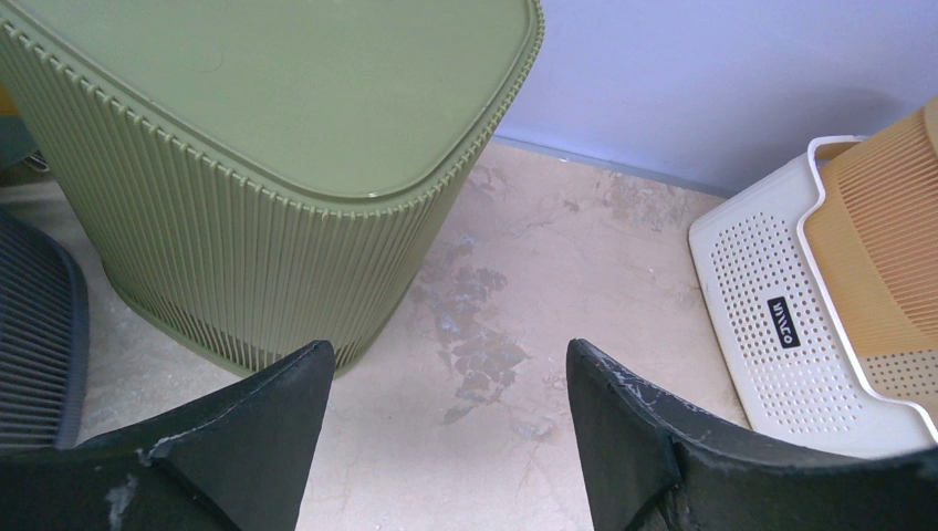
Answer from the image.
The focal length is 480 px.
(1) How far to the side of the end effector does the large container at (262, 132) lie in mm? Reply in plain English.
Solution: 68 mm to the left to line up with the large container at (262, 132).
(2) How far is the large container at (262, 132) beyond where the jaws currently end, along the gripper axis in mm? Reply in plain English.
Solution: About 67 mm along the axis.
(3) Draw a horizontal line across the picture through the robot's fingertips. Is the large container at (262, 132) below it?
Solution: No.
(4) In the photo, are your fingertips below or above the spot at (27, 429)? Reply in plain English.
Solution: In the photo, the fingertips are above the spot at (27, 429).
